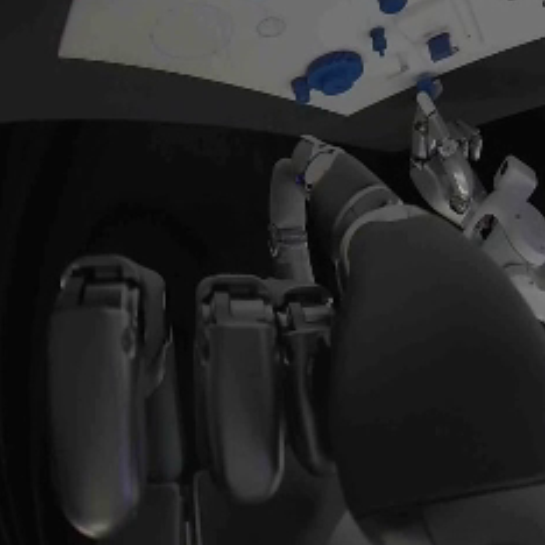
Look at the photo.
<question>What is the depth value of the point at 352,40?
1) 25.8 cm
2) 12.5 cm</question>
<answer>1)</answer>
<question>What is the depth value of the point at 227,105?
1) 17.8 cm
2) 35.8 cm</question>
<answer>2)</answer>
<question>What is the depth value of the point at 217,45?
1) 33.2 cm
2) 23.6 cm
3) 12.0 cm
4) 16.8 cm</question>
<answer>2)</answer>
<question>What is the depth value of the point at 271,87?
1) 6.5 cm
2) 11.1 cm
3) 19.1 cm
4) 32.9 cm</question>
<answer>4)</answer>
